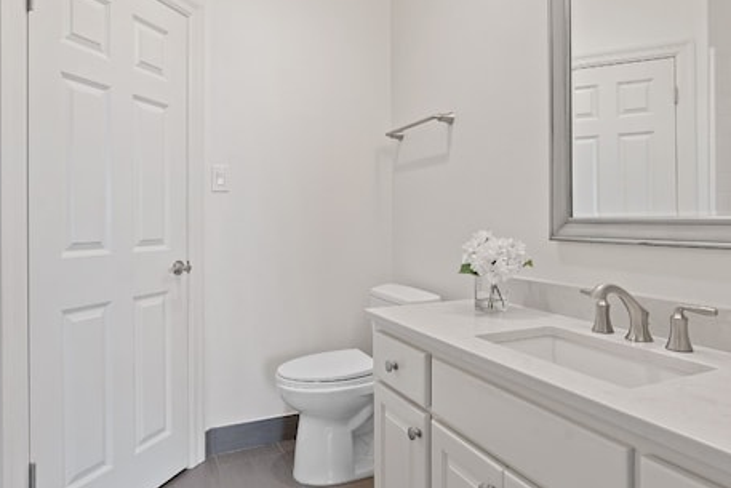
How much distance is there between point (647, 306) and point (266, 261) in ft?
5.38

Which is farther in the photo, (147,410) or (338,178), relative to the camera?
(338,178)

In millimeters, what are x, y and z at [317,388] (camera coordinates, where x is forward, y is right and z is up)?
(1937, -190, -564)

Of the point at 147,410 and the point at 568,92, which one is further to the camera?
the point at 147,410

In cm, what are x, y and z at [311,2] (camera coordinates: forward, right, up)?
(243, -28, 122)

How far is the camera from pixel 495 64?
183cm

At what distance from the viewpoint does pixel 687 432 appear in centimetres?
69

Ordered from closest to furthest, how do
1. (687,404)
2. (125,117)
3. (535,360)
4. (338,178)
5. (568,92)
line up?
(687,404)
(535,360)
(568,92)
(125,117)
(338,178)

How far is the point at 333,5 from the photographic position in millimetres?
2489

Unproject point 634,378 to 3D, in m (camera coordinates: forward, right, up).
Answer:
(1.16, 0.63, -0.31)

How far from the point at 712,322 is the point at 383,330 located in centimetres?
87

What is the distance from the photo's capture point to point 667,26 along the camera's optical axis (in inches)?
48.5

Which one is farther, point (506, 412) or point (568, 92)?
point (568, 92)

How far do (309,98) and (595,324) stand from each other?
174 centimetres

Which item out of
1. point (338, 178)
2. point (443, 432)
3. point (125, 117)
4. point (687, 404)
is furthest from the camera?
point (338, 178)

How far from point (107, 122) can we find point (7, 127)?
1.22 ft

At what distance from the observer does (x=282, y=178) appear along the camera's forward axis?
7.86 feet

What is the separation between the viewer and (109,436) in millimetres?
1771

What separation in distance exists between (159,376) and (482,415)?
142cm

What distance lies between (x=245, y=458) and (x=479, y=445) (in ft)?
4.81

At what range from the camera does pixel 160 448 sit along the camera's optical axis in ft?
6.54

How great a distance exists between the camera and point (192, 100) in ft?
6.94

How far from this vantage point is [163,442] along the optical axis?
201 cm
